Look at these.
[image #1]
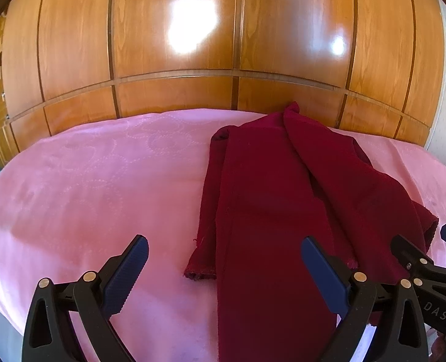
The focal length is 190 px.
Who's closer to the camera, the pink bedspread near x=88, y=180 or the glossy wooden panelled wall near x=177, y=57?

The pink bedspread, I think.

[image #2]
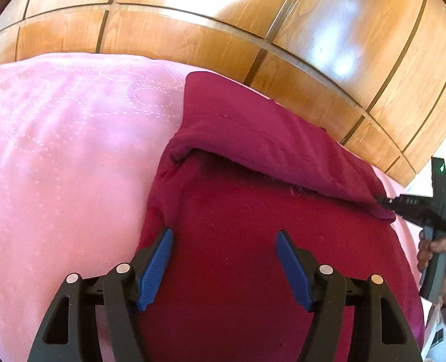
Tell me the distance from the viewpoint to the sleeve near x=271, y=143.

Depth: 0.165 m.

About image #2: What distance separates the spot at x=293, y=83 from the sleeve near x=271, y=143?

The distance is about 0.361 m.

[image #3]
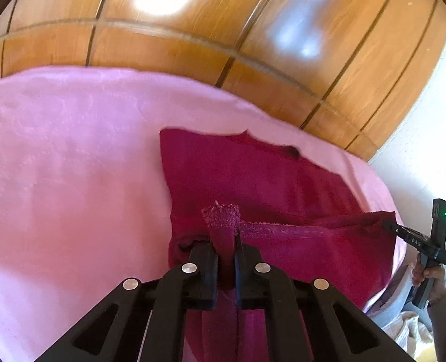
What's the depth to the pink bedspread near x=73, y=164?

The camera is 0.157 m from the pink bedspread near x=73, y=164.

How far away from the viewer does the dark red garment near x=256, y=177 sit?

That's 0.202 m.

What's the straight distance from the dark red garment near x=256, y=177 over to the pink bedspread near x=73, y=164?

That's roughly 0.205 m.

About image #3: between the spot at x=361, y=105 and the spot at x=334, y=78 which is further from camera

It would be the spot at x=361, y=105.

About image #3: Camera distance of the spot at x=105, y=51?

That's 0.319 m.

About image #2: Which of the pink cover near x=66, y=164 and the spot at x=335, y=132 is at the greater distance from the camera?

The spot at x=335, y=132 is deeper.

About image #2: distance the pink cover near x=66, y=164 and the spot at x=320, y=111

It's about 0.580 m.

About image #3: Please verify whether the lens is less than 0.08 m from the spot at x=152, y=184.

No

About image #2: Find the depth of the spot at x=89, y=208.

Somewhere near 0.096 m.

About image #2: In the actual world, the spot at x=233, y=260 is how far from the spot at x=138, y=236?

Approximately 0.060 m.

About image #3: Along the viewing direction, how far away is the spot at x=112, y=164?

The spot at x=112, y=164 sits about 0.184 m away.

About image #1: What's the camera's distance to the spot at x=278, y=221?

That's 0.190 m.

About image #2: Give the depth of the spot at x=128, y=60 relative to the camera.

0.288 m from the camera.

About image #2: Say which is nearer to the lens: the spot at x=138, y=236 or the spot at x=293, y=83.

The spot at x=138, y=236 is nearer the lens.

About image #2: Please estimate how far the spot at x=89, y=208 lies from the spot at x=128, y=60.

Straight line: 0.340 m.

